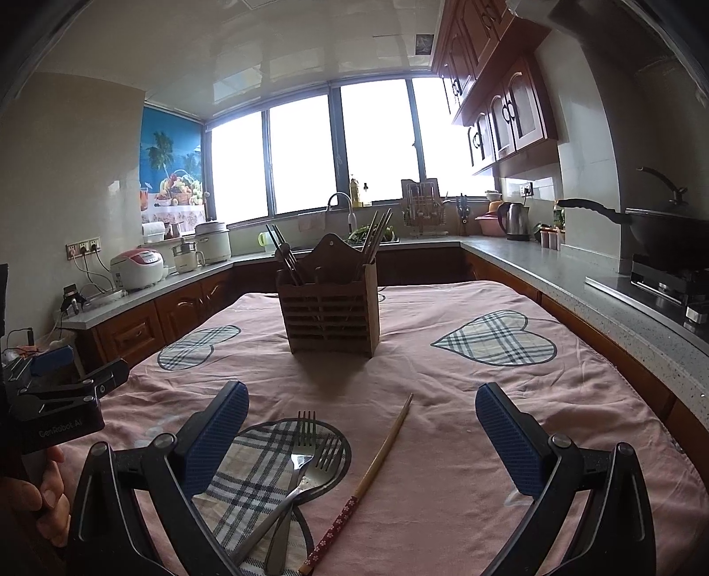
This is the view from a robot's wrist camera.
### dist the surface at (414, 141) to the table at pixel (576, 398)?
2287 millimetres or so.

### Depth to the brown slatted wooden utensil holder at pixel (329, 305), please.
Close to 407 millimetres.

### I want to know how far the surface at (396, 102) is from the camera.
Depth: 1881 millimetres.

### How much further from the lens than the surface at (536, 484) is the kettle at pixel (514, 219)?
Estimated 1309 millimetres.

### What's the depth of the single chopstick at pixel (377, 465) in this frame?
Looks like 209 millimetres.

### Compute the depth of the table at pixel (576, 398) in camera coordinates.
Depth: 221 millimetres.

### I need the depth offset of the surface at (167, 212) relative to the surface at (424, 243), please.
Around 282 millimetres deeper.

